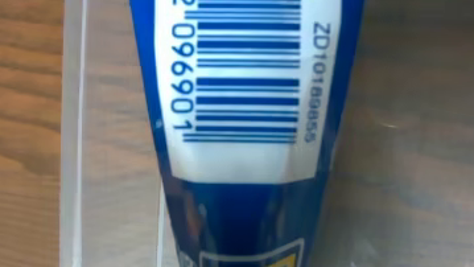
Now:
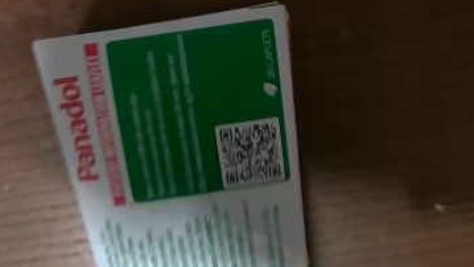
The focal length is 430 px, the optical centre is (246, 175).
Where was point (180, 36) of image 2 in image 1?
out of view
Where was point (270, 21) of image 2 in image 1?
out of view
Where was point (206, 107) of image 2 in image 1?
out of view
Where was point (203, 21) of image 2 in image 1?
out of view
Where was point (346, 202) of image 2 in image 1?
out of view
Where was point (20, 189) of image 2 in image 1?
out of view
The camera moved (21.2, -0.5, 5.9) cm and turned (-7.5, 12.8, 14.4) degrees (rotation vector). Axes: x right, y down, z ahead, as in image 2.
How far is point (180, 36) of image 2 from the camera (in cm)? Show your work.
Match in image 1: out of view, so can't triangulate
Estimated depth ≈ 8.5 cm
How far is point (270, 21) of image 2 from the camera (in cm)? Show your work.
Match in image 1: out of view, so can't triangulate
Estimated depth ≈ 8.5 cm
